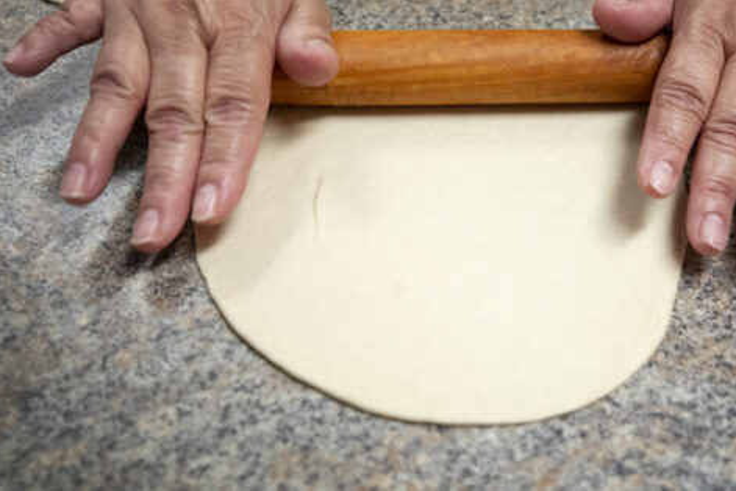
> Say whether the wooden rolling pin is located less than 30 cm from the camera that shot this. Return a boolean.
false
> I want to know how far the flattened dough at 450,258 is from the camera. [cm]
41.5 cm
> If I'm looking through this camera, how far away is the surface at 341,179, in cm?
44.2 cm
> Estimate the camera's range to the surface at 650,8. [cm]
45.4 cm
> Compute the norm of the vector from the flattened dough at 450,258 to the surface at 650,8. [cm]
16.0 cm
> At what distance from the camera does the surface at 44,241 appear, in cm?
43.7 cm
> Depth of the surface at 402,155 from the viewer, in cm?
45.2 cm
